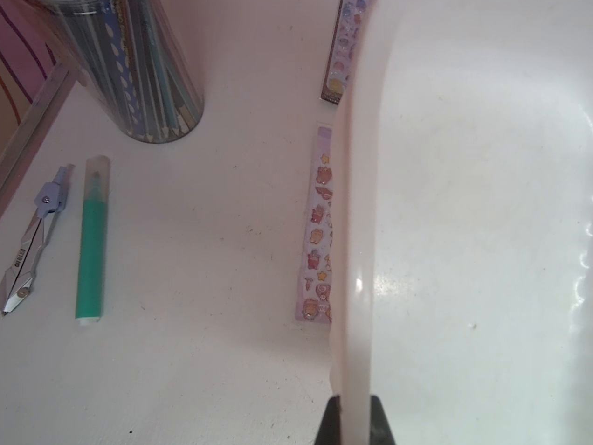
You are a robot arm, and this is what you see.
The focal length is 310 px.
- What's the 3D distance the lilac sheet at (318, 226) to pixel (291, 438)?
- Roughly 17.8 centimeters.
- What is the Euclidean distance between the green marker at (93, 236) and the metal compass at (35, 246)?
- Roughly 4.5 centimeters.
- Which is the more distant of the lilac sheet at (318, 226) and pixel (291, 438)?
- The lilac sheet at (318, 226).
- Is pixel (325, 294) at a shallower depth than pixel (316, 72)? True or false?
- True.
